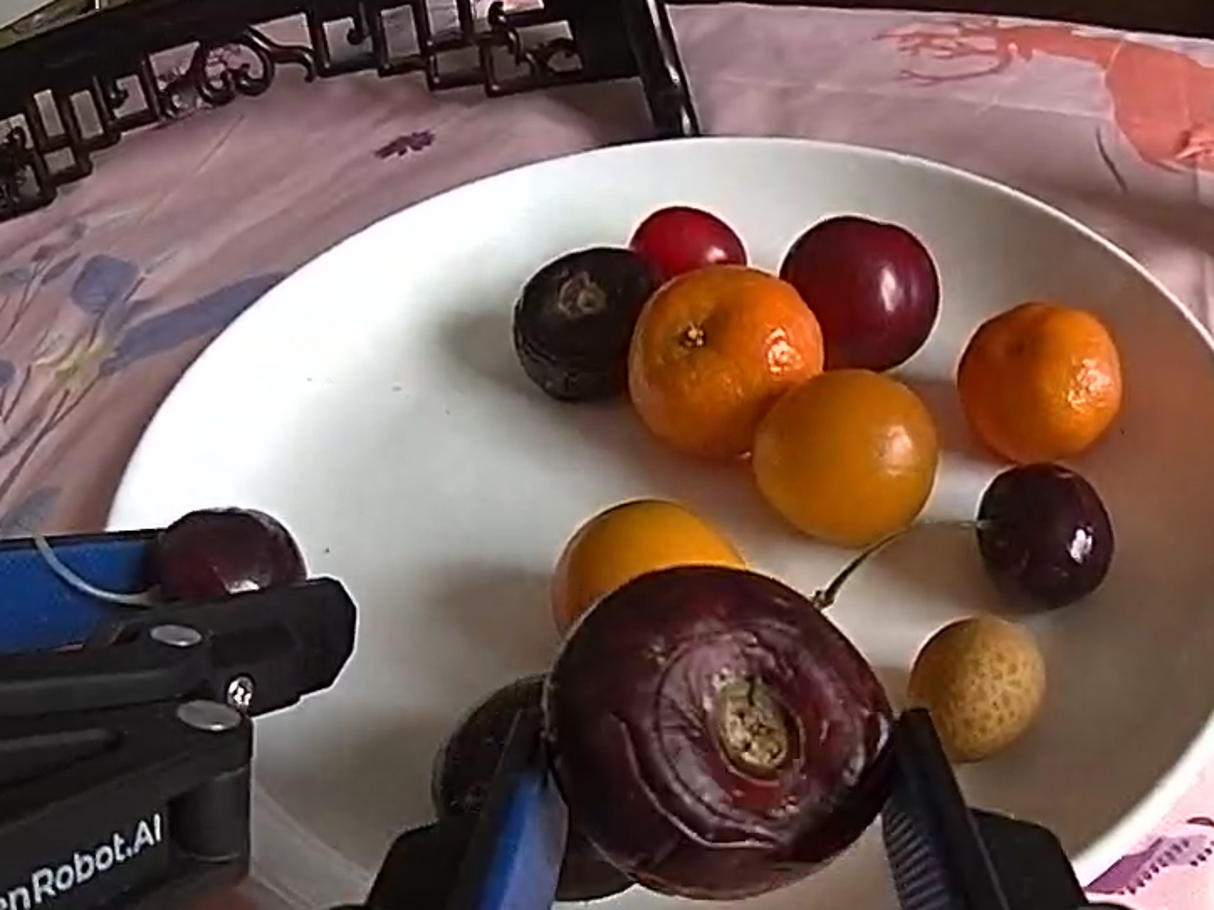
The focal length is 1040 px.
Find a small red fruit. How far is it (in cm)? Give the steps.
Position in the image: (675, 234)
Edges: (633, 250), (732, 230)
Apparent size = sqrt((732 - 633)^2 + (250 - 230)^2) = 101 px
Actual size ≈ 2.7 cm
Distance = focal length * actual size / apparent size = 1040 * 2.7 / 101 = 27.8 cm
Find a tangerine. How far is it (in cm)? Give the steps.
Position in the image: (722, 341)
Edges: (648, 430), (783, 282)
Apparent size = sqrt((783 - 648)^2 + (430 - 282)^2) = 200 px
Actual size ≈ 4.5 cm
Distance = focal length * actual size / apparent size = 1040 * 4.5 / 200 = 23.4 cm
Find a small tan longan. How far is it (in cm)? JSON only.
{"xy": [983, 667], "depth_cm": 17.1}
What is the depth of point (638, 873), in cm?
10.5
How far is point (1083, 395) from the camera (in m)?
0.218
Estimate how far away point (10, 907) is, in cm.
6.2
